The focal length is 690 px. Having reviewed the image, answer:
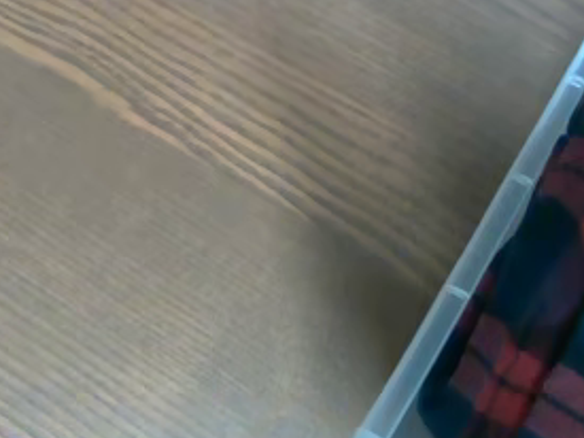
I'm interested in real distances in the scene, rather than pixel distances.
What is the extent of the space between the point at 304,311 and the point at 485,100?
170 millimetres

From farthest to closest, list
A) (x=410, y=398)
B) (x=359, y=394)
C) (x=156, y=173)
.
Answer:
(x=156, y=173)
(x=359, y=394)
(x=410, y=398)

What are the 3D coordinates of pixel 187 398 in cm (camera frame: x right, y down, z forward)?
(-5.1, 8.9, 34.7)

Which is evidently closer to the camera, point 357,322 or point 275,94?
point 357,322

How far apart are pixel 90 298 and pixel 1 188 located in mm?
81

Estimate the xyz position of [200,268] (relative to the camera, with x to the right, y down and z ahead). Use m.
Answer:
(-0.047, 0.027, 0.371)

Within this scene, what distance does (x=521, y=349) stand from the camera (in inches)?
9.26

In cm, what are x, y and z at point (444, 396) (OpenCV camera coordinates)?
(5.1, 5.9, 22.3)

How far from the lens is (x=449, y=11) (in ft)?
1.424

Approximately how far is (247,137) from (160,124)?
0.163 ft

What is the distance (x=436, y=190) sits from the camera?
389 mm

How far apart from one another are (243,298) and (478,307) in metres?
0.163

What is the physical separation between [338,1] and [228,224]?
0.163 m

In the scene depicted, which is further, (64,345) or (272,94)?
(272,94)

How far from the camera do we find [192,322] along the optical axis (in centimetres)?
36.1

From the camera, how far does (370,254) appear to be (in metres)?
0.374

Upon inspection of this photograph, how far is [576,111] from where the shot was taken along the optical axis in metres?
0.252

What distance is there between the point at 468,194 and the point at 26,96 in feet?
0.844

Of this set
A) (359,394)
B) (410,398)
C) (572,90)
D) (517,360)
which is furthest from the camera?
(359,394)

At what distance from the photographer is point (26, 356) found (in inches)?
13.92

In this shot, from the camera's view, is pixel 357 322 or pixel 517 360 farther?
pixel 357 322

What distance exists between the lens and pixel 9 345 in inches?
13.98

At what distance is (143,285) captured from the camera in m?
0.368
